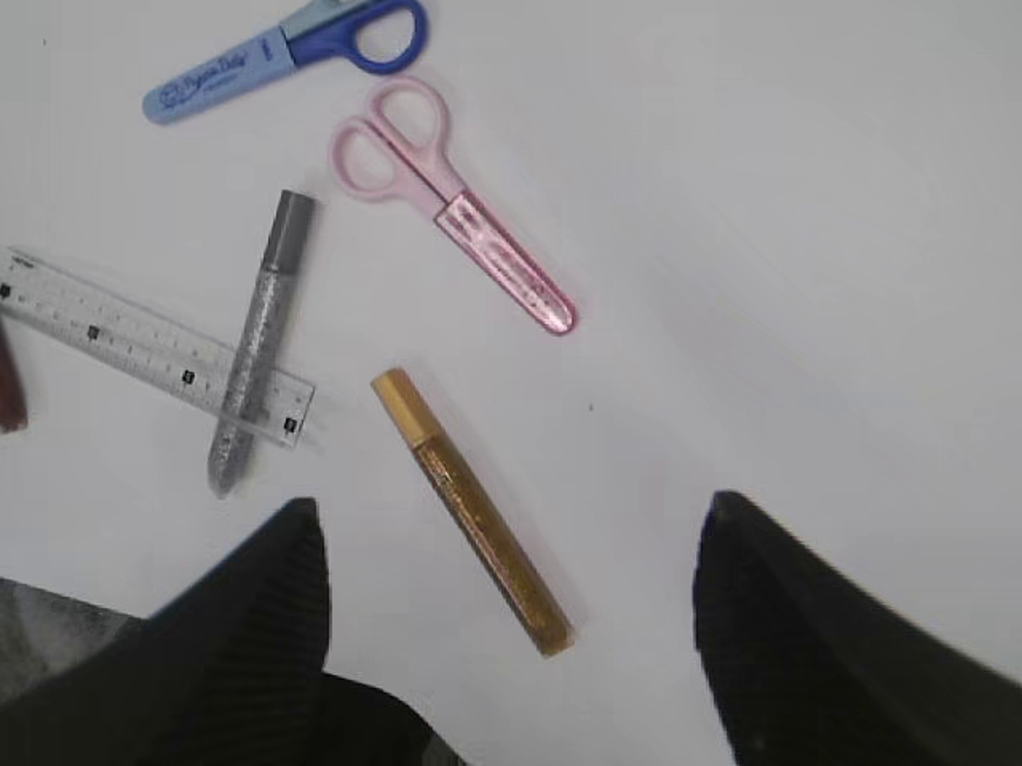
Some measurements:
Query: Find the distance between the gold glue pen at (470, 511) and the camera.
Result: 12.0 in
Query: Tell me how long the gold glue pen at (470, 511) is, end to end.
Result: 5.0 in
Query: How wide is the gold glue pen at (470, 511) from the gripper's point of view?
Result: 0.7 in
